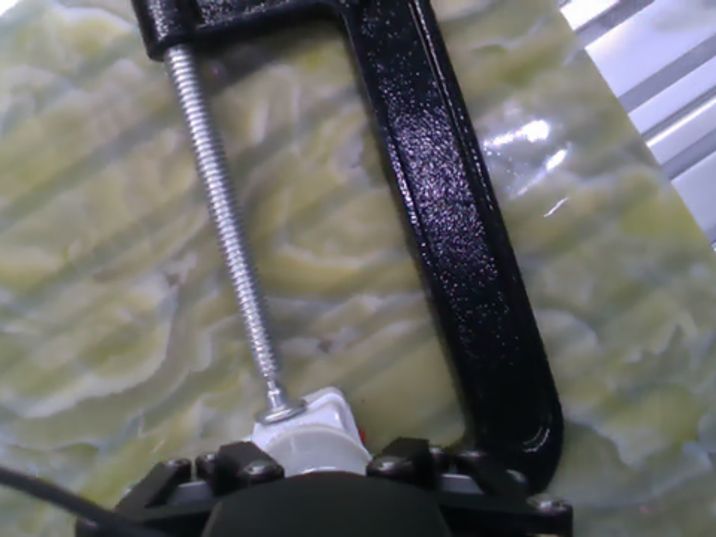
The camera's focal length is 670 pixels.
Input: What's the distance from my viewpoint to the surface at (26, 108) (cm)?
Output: 32.2 cm
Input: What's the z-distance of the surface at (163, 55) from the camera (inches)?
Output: 12.0 in
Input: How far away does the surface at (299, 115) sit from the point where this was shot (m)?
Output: 0.328 m
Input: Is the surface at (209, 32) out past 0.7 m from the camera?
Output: no
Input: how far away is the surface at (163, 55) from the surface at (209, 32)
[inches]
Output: 0.9 in
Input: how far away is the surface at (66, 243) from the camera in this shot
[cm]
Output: 32.3 cm
